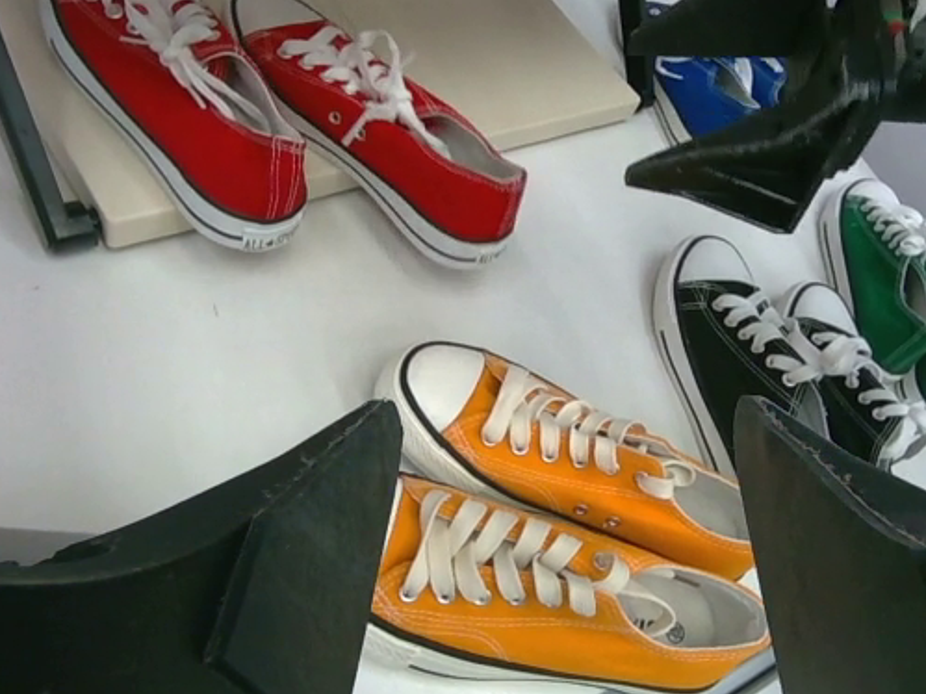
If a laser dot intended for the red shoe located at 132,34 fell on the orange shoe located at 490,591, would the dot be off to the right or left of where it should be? right
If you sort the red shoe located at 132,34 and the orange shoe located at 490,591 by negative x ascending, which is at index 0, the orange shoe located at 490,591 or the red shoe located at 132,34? the orange shoe
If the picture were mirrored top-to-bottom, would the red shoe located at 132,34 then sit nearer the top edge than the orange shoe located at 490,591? no
